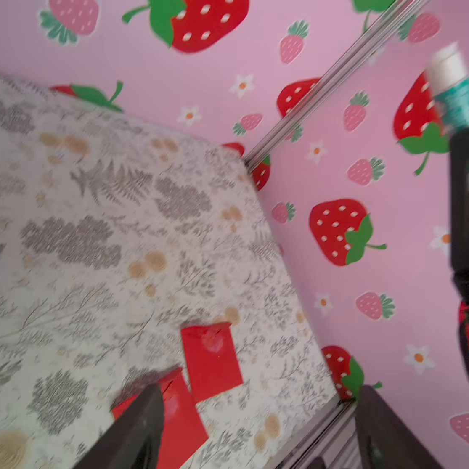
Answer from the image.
To line the gripper up with the red paper envelope near 183,434, it needs to move twelve centimetres to the left.
For the fingers to point right at the red paper envelope near 183,434, the wrist-cam view says move down.
